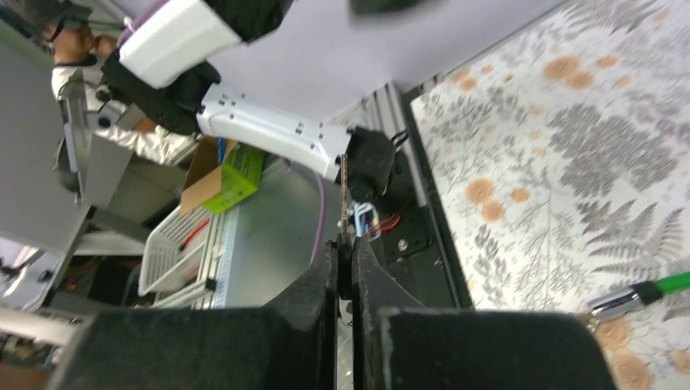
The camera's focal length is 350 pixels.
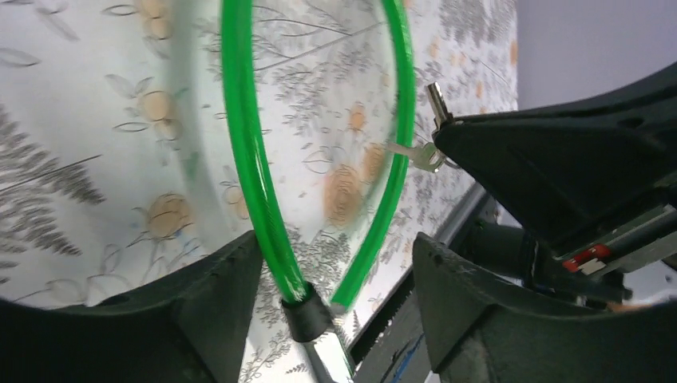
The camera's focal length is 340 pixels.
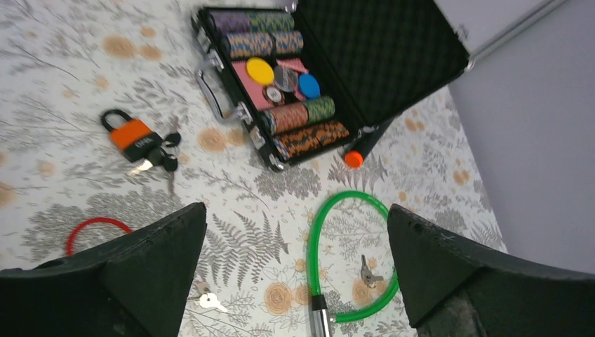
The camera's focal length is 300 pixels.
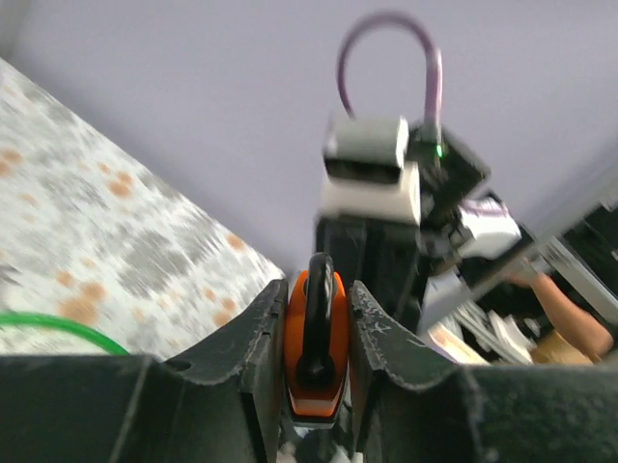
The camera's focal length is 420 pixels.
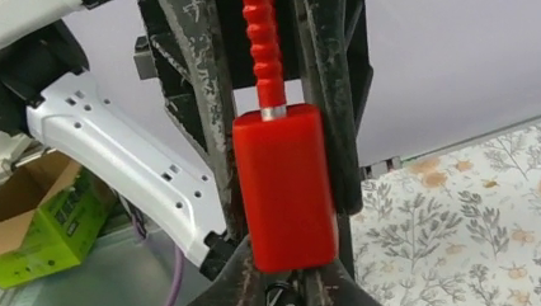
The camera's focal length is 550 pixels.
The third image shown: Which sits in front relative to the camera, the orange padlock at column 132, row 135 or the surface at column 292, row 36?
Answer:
The orange padlock at column 132, row 135 is the nearer one.
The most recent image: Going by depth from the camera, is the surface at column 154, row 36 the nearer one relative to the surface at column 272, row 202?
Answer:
Nope.
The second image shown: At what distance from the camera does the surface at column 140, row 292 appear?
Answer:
8 cm or so.
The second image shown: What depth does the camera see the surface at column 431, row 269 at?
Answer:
Close to 12 cm.
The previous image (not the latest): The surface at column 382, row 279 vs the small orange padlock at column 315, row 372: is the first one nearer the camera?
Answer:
Nope.
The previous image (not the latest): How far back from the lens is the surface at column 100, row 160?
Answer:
Estimated at 77 cm.
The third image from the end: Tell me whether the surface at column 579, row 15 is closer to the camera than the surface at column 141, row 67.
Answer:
Nope.
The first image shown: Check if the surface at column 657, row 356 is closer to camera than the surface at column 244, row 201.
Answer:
Yep.
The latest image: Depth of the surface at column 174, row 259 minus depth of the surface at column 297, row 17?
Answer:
The surface at column 174, row 259 sits 60 cm further back.
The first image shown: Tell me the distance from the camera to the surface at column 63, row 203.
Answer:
Roughly 182 cm from the viewpoint.
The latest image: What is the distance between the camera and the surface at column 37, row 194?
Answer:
94 cm or so.
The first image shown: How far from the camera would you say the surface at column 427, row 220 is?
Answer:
Around 52 cm.
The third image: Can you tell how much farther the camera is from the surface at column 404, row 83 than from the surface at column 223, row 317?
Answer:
18 cm, approximately.
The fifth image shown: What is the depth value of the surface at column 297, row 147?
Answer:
Maybe 11 cm.
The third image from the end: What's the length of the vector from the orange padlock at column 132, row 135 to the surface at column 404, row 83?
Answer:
I get 44 cm.
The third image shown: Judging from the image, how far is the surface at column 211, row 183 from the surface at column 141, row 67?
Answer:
Close to 20 cm.
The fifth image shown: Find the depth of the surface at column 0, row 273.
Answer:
It's roughly 83 cm from the lens.
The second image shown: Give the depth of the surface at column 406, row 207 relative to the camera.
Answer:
It's about 30 cm away.
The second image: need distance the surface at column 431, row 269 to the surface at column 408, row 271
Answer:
roughly 21 cm
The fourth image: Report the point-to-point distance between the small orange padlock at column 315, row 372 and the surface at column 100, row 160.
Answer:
They're about 79 cm apart.
